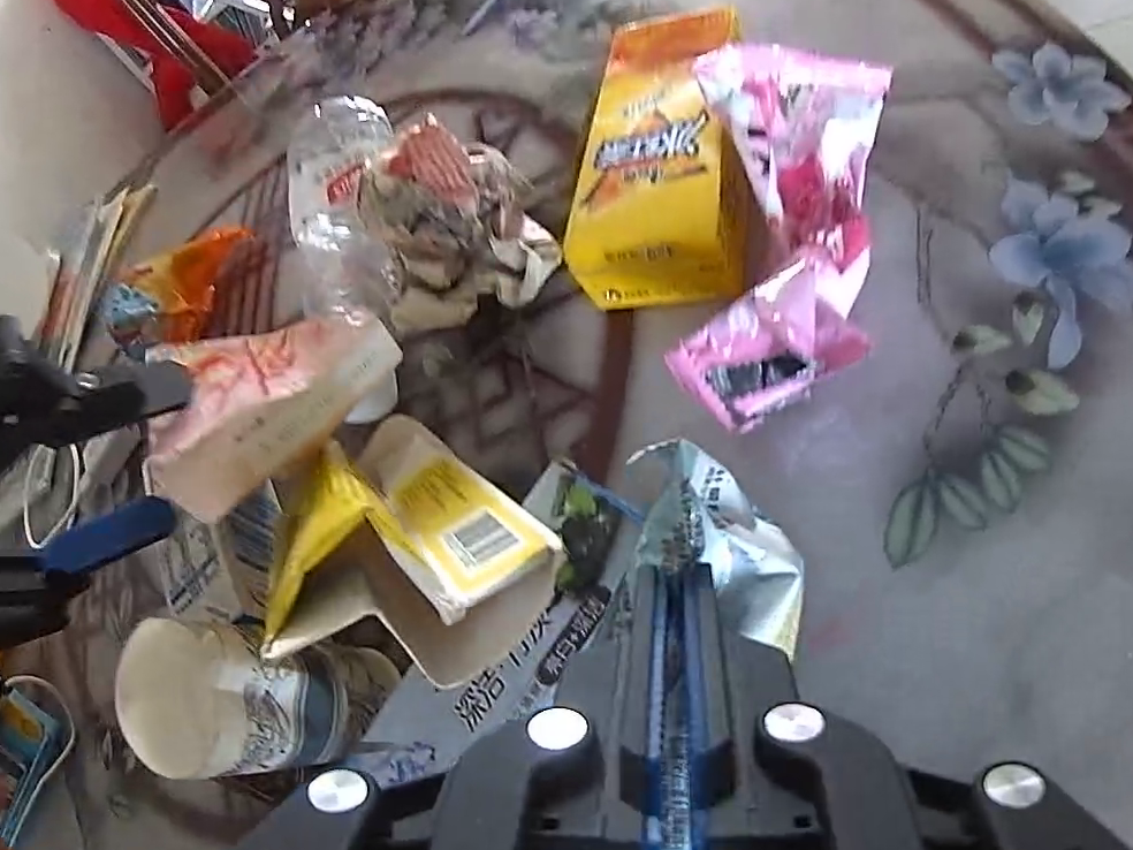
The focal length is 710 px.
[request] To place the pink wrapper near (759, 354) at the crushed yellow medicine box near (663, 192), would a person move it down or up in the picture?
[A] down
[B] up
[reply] B
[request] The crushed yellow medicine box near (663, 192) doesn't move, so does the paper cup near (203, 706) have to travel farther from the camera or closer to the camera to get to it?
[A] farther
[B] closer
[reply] A
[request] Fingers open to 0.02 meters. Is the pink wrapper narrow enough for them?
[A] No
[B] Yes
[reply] A
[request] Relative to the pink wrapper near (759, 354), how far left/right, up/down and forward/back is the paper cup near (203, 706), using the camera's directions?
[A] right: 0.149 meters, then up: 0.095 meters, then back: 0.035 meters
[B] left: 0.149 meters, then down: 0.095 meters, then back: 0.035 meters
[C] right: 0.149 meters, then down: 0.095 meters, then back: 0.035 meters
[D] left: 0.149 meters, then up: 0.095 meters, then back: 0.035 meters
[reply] B
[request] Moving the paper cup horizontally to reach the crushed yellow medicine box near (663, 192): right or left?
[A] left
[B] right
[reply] B
